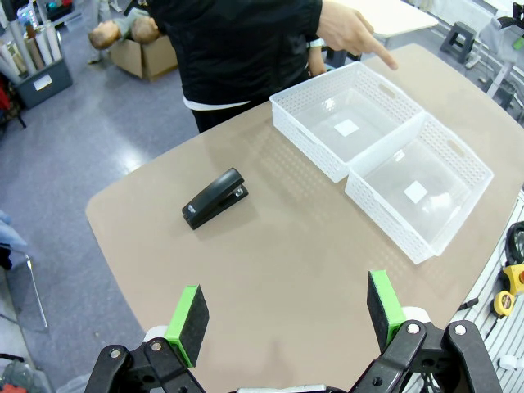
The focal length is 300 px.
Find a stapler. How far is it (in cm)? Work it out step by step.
Location: (214, 200)
Endpoints: (185, 221), (242, 178)
Apparent size = sqrt((242 - 185)^2 + (221 - 178)^2) = 71 px
True size ≈ 11.6 cm
Depth = focal length * true size / apparent size = 300 * 11.6 / 71 = 49.0 cm
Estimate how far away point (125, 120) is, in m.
1.89
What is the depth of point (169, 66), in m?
2.12
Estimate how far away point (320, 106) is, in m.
0.67
